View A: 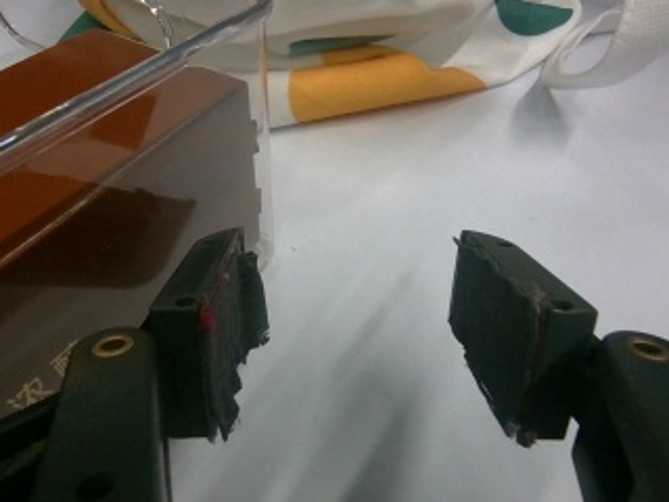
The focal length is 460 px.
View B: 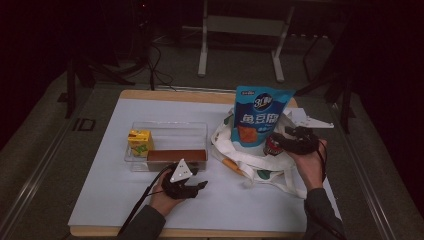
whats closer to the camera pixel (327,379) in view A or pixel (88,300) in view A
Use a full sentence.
Of pixel (327,379) in view A and pixel (88,300) in view A, the shallower in depth is pixel (88,300) in view A.
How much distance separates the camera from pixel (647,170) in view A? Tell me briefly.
Pixel (647,170) in view A sits 18.7 centimeters from the camera.
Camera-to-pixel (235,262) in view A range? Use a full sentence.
The z-distance from the camera to pixel (235,262) in view A is 8.3 centimeters.
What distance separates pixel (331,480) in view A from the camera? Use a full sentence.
The distance from the camera to pixel (331,480) in view A is 10.5 centimeters.
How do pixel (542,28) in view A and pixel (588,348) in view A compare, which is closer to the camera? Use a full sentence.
Between pixel (542,28) in view A and pixel (588,348) in view A, the one that comes first in depth is pixel (588,348) in view A.
